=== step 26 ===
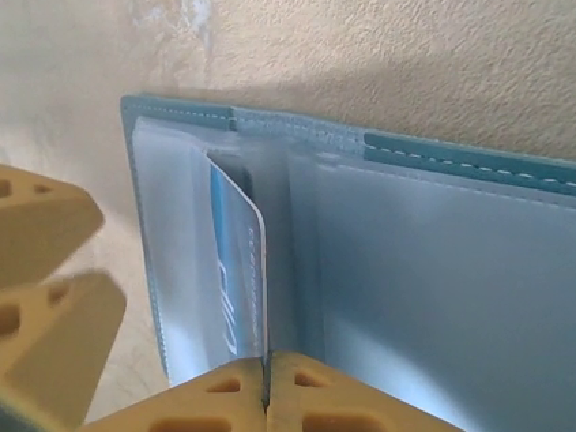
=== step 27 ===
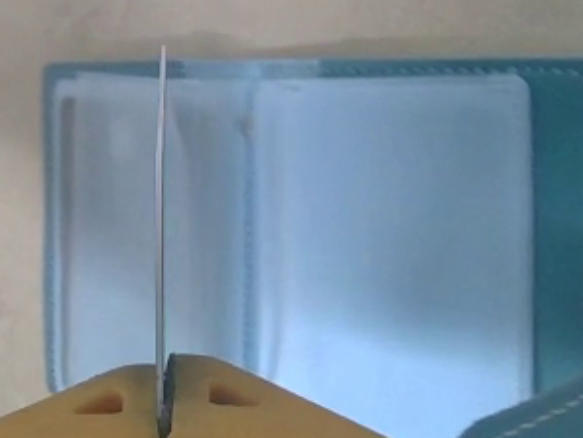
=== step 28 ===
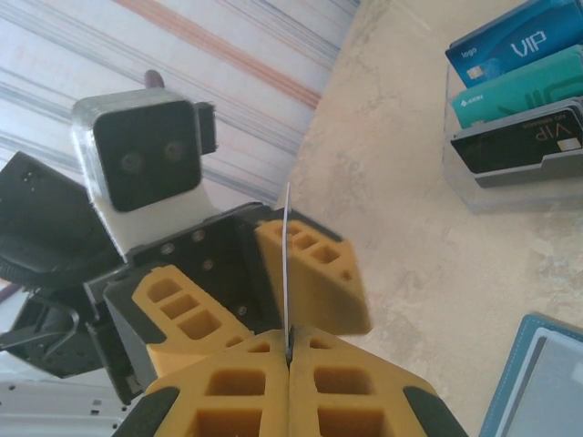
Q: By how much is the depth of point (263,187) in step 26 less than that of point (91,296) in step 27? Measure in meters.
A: 0.103 metres
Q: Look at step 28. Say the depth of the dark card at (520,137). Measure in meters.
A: approximately 0.248 metres
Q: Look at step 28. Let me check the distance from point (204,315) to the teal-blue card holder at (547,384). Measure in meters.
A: approximately 0.223 metres
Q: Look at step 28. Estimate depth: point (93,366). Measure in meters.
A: approximately 0.255 metres
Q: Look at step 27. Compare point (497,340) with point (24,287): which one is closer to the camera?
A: point (497,340)
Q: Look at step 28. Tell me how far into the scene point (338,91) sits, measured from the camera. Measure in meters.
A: approximately 0.636 metres
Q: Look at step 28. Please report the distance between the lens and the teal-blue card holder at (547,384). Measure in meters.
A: approximately 0.218 metres
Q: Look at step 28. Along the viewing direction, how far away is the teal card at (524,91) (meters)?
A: approximately 0.248 metres
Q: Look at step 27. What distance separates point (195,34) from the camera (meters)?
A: approximately 0.196 metres
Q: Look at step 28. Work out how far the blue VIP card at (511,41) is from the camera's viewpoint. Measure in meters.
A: approximately 0.257 metres
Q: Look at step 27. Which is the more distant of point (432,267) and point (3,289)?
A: point (3,289)
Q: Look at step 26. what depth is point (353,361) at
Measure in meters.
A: approximately 0.121 metres
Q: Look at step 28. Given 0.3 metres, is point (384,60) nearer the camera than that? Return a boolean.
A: false
